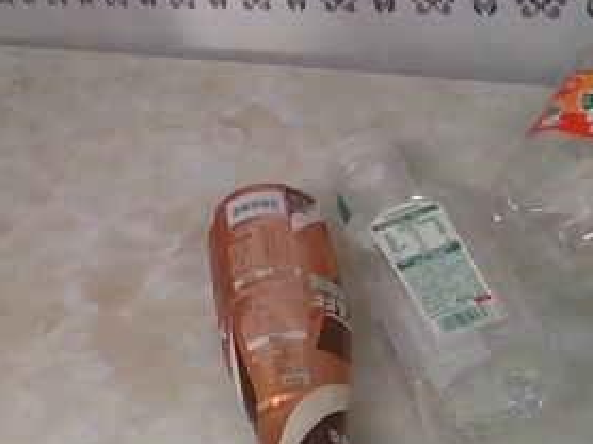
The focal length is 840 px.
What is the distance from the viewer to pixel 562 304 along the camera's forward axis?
1.304 ft

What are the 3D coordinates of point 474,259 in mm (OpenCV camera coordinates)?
(69, 15, 347)

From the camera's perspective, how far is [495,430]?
14.06 inches

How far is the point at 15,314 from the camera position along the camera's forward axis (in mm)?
468

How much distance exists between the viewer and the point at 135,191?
1.705ft

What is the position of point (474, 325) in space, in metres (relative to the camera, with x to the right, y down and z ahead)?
(0.065, 0.039, 0.325)

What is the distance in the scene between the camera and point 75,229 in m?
0.508

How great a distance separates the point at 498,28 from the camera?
1.662 ft

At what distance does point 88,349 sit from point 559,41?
312 millimetres

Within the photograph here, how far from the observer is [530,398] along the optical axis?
34.3 cm

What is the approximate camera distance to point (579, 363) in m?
0.375

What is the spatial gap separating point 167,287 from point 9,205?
153 mm

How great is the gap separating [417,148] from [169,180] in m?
0.149

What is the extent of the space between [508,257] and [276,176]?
153 millimetres

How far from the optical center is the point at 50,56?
66.3cm

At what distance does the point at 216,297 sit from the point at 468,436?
12.2 centimetres

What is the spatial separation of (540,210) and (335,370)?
113 mm

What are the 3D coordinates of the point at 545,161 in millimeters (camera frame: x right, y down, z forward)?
(107, -26, 387)
